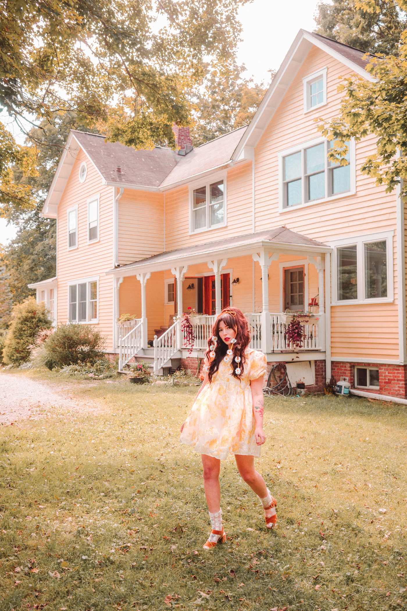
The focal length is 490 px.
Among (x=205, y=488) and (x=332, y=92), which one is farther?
(x=332, y=92)

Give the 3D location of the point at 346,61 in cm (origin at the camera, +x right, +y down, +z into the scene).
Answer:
(357, -609, 1236)

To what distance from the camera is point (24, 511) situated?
4.64 metres

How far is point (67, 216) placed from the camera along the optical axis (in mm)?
23156

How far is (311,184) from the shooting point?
13.5 metres

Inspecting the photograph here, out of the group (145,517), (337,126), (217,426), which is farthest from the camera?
(337,126)

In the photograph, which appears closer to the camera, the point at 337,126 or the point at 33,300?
the point at 337,126

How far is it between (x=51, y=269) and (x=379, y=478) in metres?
32.1

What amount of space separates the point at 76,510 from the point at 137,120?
7.16 meters

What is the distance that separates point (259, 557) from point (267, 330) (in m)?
8.12

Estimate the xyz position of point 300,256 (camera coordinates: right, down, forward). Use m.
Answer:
(2.76, -1.39, 14.09)

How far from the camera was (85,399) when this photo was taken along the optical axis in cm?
1106

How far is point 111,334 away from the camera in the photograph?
62.6 feet

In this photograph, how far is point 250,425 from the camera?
151 inches

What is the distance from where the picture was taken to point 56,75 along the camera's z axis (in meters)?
9.01

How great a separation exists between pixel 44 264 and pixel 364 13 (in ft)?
80.7

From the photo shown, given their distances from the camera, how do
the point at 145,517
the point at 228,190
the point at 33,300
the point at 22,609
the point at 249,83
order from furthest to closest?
the point at 249,83 > the point at 33,300 > the point at 228,190 > the point at 145,517 > the point at 22,609

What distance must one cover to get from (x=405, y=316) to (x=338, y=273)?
7.22ft

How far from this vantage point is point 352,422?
855 cm

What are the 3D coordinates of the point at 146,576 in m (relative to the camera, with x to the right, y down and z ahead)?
(-0.42, 1.97, 3.59)

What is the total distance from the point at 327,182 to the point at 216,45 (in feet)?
17.3

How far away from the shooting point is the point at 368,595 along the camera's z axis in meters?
3.39

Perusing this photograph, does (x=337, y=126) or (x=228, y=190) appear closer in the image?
(x=337, y=126)
